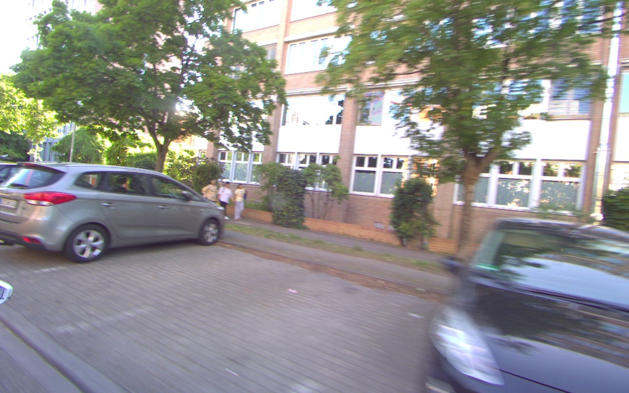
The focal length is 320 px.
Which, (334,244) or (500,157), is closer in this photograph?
(500,157)

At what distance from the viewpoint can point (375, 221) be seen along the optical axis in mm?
17265

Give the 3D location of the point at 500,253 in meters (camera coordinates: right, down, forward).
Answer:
(1.93, 0.49, 3.37)

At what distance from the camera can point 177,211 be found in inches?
267

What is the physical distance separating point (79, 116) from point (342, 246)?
13.2 m

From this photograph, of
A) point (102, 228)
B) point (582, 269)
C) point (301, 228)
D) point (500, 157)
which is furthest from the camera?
point (301, 228)

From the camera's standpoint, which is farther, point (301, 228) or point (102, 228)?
point (301, 228)

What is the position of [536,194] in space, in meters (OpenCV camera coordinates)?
(9.40, -0.44, 13.78)

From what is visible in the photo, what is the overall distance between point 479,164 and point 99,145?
35.9 meters

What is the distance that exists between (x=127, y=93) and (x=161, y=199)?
5.39 m

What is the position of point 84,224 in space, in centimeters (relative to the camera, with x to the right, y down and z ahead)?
(-368, 29, 514)

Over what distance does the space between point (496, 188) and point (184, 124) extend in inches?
602

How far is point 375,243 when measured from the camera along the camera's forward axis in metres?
11.7

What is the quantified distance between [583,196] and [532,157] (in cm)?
236

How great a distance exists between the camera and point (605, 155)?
1202 cm

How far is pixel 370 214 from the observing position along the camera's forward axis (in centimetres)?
1741

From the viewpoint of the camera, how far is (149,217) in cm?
622

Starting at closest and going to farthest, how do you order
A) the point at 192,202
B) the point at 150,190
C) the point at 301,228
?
the point at 150,190 < the point at 192,202 < the point at 301,228

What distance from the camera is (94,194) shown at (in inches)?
209

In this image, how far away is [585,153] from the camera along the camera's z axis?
12.9 metres

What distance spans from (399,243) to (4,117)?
29339 mm

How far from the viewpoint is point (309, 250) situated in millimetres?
8329

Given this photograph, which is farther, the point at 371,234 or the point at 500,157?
the point at 371,234
